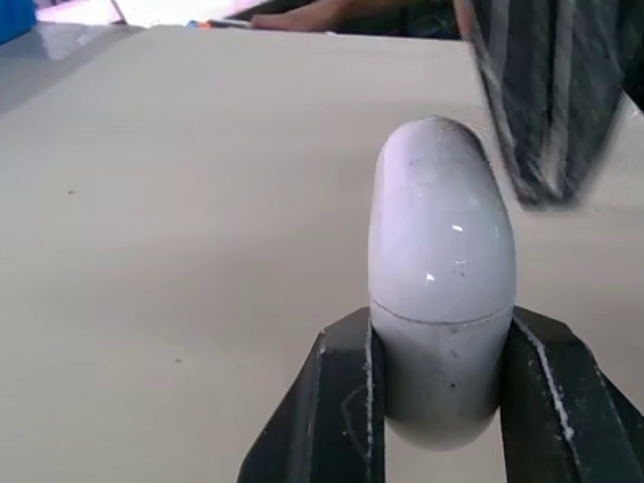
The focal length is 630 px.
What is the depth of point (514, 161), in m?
0.088
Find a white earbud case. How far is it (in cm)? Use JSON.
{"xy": [435, 267], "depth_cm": 7.7}
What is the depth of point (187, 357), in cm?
19.4
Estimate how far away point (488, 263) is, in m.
0.078
